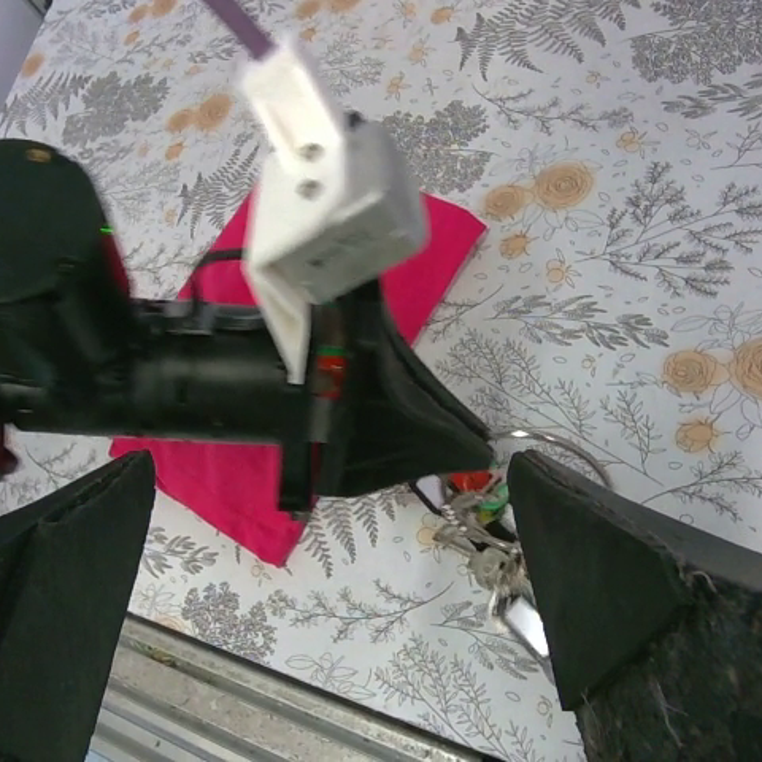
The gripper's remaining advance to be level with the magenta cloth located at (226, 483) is 15.2 cm.
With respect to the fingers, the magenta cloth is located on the left.
